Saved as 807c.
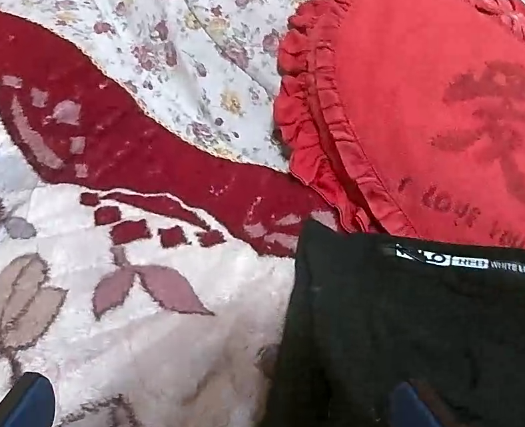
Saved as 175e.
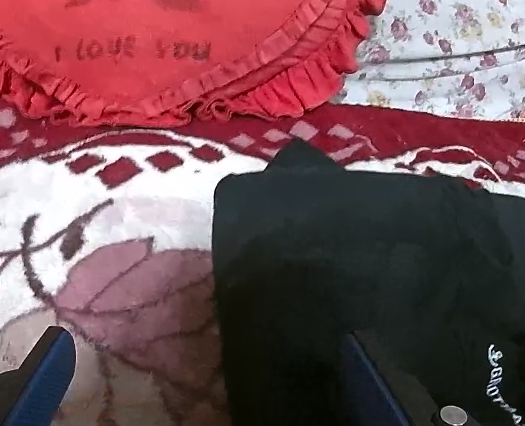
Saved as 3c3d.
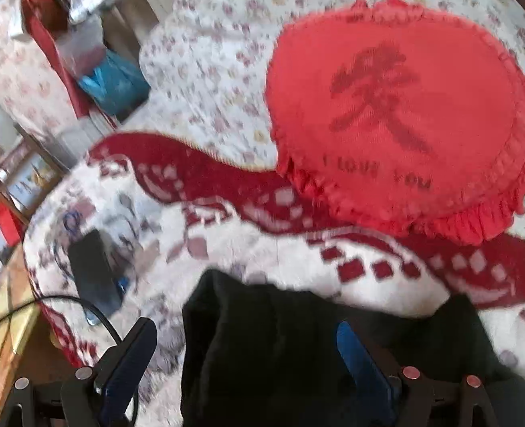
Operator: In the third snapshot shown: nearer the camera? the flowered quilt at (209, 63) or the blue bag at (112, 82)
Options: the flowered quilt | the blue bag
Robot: the flowered quilt
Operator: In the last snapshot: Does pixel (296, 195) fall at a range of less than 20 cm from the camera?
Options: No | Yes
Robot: No
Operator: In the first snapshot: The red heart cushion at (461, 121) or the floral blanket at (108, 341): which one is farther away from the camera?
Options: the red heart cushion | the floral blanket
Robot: the red heart cushion
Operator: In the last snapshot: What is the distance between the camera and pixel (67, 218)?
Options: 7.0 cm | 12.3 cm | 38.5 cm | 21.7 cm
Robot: 38.5 cm
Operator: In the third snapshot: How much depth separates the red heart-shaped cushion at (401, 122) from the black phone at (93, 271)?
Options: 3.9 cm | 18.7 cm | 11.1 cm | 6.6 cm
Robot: 11.1 cm
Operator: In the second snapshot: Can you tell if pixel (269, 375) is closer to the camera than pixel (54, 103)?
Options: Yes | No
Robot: Yes
